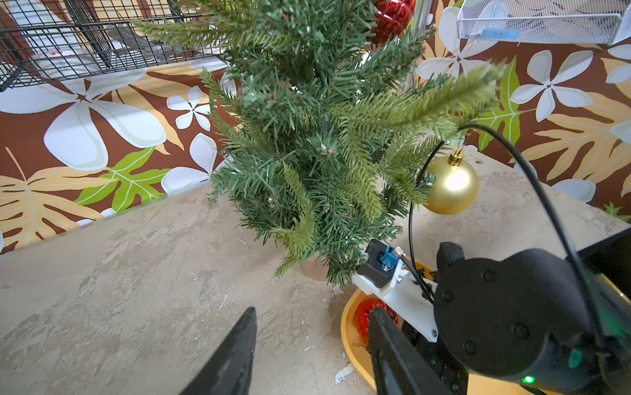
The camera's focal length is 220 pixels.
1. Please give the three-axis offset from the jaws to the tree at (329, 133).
Approximately 13mm right, 47mm up and 125mm forward.
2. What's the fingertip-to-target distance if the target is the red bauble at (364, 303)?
It's 234mm.
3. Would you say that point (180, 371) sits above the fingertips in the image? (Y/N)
N.
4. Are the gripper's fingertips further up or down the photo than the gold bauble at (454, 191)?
In the photo, the gripper's fingertips appear further down.
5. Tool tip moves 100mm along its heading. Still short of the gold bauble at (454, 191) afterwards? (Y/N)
Y.
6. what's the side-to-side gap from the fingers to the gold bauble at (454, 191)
It comes to 137mm right.
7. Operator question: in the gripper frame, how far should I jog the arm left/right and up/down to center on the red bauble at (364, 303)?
It's 69mm right and 171mm down in the gripper's frame.
